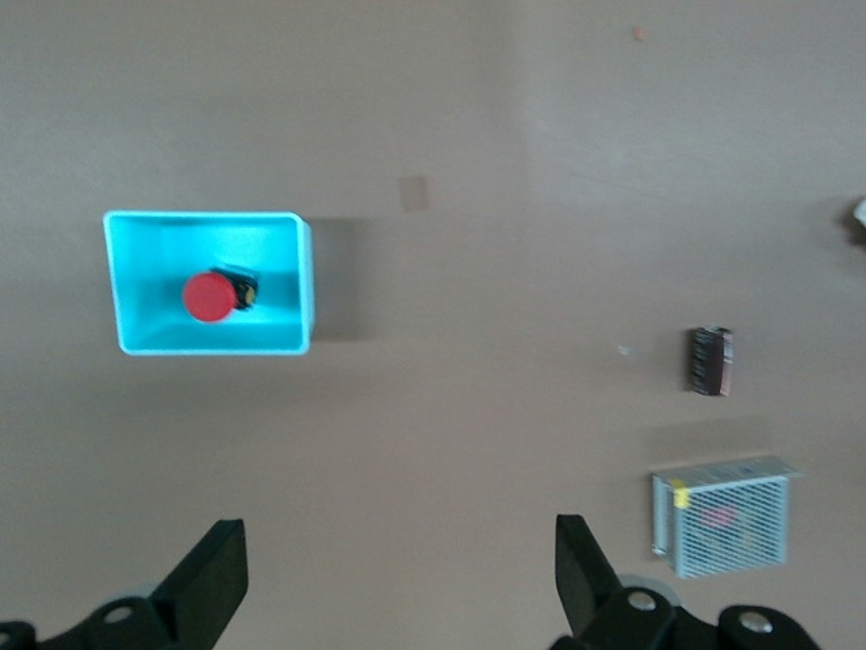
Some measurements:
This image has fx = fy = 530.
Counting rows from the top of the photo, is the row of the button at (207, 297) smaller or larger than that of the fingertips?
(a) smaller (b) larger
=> a
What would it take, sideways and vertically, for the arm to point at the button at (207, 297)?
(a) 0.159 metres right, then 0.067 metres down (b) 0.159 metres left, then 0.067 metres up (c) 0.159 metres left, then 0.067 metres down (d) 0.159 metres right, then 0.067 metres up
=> b
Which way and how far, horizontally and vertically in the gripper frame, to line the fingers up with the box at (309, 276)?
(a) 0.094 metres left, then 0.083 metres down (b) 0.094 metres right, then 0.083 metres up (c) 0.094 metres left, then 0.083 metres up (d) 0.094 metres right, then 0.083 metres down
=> c
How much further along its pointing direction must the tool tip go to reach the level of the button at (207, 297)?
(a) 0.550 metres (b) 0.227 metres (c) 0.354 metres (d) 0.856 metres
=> b
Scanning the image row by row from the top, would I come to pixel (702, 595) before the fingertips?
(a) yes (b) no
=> b
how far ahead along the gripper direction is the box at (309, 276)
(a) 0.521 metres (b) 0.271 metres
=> b
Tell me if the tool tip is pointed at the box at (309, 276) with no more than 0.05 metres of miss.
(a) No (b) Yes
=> a
